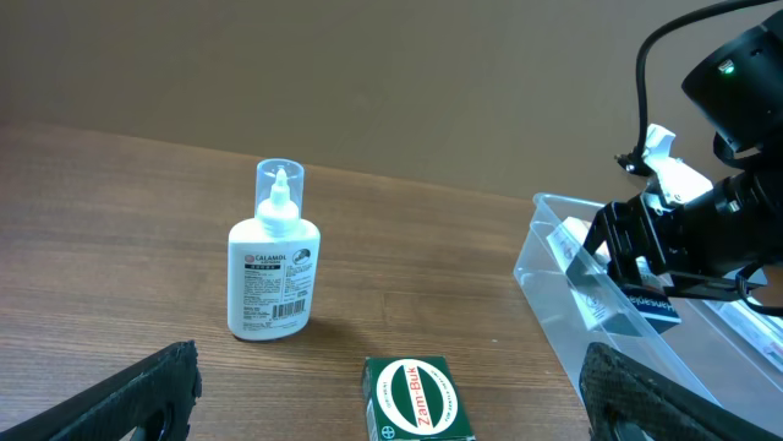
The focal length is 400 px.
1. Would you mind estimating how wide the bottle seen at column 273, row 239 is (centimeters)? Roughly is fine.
6 centimeters.
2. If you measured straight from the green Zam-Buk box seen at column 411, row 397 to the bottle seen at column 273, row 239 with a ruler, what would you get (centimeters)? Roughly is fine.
14 centimeters.
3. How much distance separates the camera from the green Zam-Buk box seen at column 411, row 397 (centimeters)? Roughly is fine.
26 centimeters.
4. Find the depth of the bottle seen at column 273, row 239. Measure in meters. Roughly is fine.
0.26 meters.
